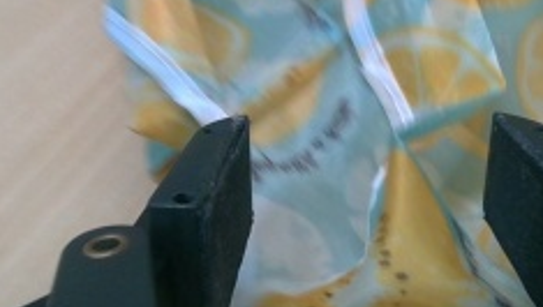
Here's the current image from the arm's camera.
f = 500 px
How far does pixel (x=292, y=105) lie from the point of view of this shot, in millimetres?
182 millimetres
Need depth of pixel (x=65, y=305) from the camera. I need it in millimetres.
59 millimetres
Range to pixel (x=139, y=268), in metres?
0.065 metres
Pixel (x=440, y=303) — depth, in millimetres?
140 millimetres
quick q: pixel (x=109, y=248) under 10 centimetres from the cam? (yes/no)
yes
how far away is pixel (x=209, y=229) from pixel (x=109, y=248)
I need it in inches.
0.5 inches
